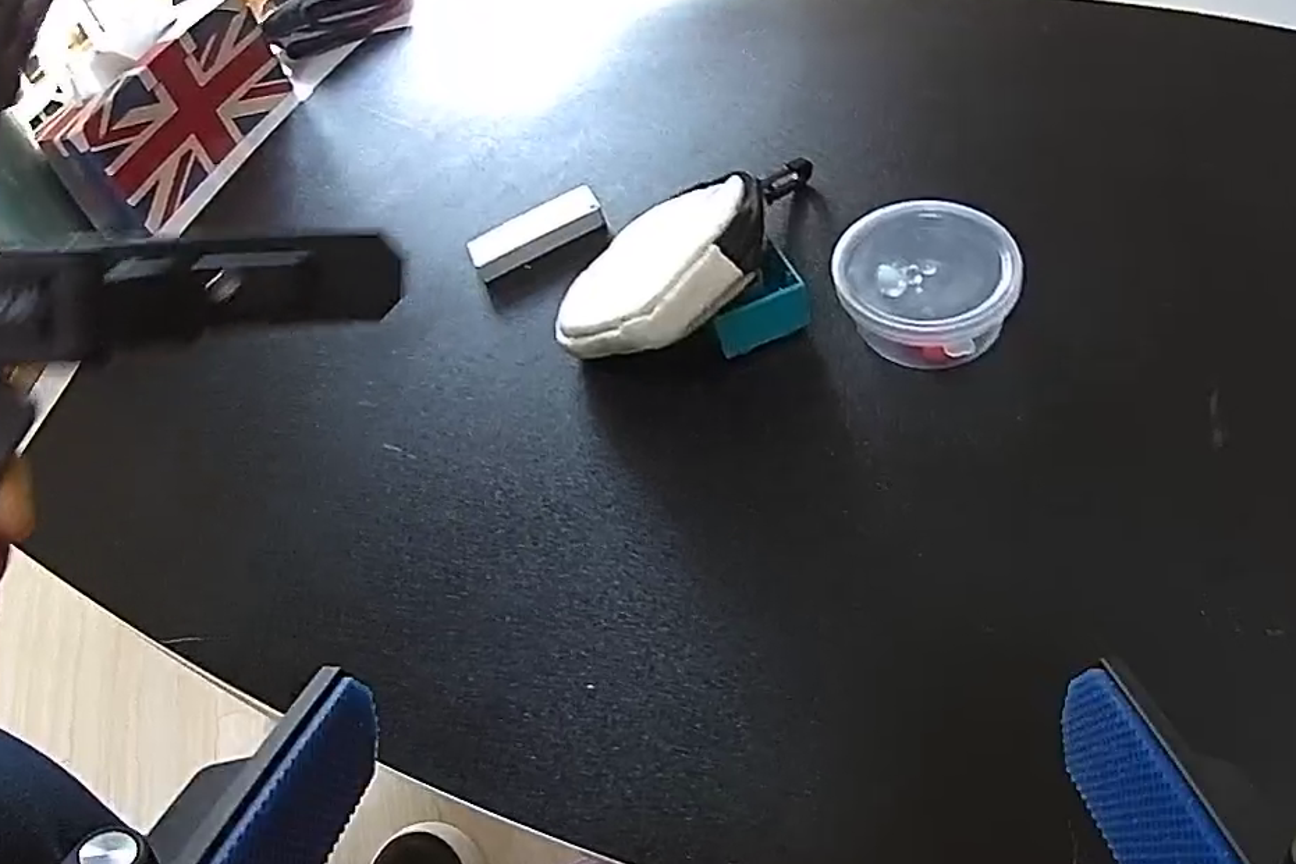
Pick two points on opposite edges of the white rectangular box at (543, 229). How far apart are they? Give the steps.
Real span ≈ 5.7 cm
Edges: (472, 264), (599, 203)
Span in pixels = √((599 - 472)² + (264 - 203)²) = 141 px
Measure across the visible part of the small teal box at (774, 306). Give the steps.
Real span ≈ 3.5 cm
Edges: (730, 359), (799, 277)
Span in pixels = √((799 - 730)² + (359 - 277)²) = 107 px
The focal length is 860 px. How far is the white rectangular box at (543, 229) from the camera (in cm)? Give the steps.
Distance from the camera = focal length · real span / span in pixels = 860 · 5.7 / 141 = 34.8 cm
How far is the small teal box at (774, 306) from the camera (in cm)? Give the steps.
Distance from the camera = focal length · real span / span in pixels = 860 · 3.5 / 107 = 28.1 cm
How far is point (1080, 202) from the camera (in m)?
0.297
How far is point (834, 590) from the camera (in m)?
0.229
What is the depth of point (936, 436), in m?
0.251
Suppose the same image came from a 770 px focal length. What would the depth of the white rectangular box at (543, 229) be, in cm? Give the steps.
Distance from the camera = focal length · real span / span in pixels = 770 · 5.7 / 141 = 31.1 cm
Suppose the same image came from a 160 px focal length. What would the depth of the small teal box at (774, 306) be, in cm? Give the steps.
Distance from the camera = focal length · real span / span in pixels = 160 · 3.5 / 107 = 5.2 cm
